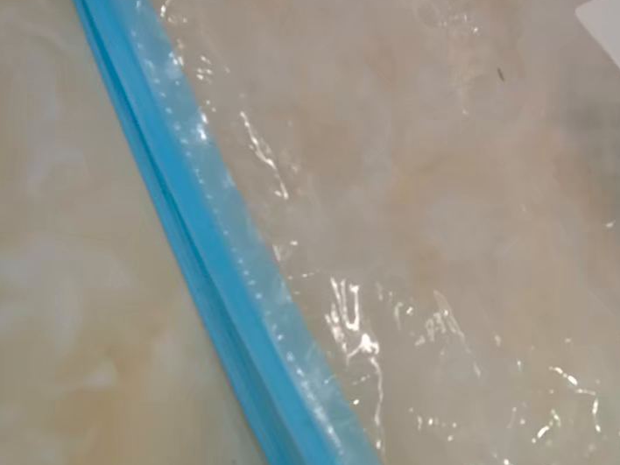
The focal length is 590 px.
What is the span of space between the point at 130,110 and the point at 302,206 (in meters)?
0.041

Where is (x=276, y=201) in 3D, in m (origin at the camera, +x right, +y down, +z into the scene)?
(-0.006, -0.006, 0.156)

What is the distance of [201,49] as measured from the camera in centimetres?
16.3

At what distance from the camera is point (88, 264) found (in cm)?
13.3

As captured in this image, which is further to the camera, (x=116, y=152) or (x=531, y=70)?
(x=531, y=70)

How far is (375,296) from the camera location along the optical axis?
0.158 metres

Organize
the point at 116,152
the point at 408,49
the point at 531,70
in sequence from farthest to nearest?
the point at 531,70 > the point at 408,49 > the point at 116,152

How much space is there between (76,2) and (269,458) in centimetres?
10.1

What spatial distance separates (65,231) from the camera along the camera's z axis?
13.5 centimetres

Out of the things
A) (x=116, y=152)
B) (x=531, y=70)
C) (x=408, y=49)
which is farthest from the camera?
(x=531, y=70)

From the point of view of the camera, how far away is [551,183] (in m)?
0.207

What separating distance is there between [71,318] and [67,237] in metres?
0.015

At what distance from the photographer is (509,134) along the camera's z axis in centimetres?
20.7

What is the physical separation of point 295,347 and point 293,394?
0.011 metres

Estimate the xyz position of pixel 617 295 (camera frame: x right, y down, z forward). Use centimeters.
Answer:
(11.6, 2.1, 20.2)

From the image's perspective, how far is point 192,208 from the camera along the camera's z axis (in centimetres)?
14.4

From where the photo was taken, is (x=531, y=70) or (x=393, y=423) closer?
(x=393, y=423)

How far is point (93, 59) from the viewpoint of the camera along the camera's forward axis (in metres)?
0.151

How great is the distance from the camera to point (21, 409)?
4.70 inches

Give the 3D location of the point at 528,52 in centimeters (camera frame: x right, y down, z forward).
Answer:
(8.6, -6.6, 22.7)
